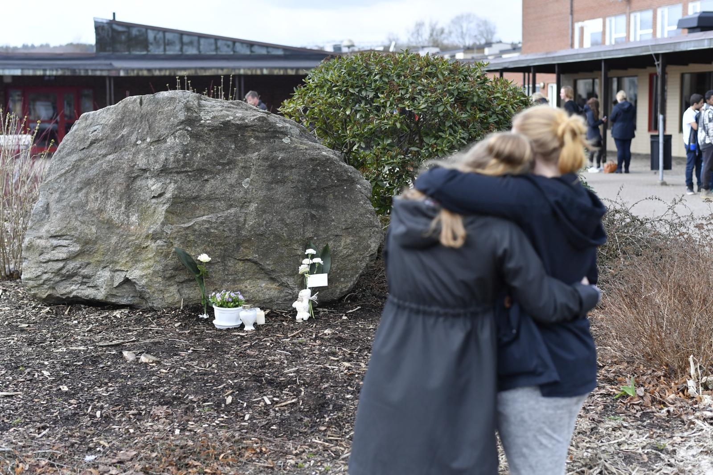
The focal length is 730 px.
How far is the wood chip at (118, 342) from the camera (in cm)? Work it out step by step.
Endpoints: (97, 345), (135, 339)
Real span ≈ 26.0 cm
Span in the image = √((135 − 97)² + (345 − 339)²) = 38 px
Depth = focal length × real span ÷ span in the image = 730 × 26.0 ÷ 38 = 499.5 cm
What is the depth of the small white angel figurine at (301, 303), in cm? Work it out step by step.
Endpoints: (302, 289), (301, 322)
Real span ≈ 23.9 cm
Span in the image = √((302 − 301)² + (322 − 289)²) = 33 px
Depth = focal length × real span ÷ span in the image = 730 × 23.9 ÷ 33 = 528.7 cm
